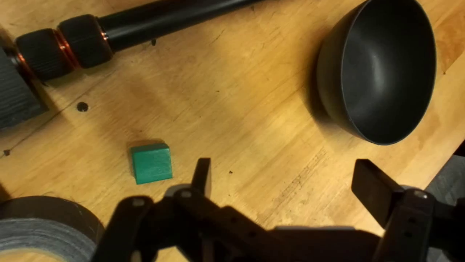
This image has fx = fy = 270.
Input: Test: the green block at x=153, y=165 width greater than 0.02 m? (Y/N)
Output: Y
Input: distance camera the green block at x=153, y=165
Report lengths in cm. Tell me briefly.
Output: The camera sees the green block at x=153, y=165 at a depth of 25.3 cm.
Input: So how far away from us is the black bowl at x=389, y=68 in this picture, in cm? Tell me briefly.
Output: The black bowl at x=389, y=68 lies at roughly 36.4 cm from the camera.
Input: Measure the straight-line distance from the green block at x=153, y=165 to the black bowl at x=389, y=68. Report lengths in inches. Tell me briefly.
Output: The distance from the green block at x=153, y=165 to the black bowl at x=389, y=68 is 13.1 in.
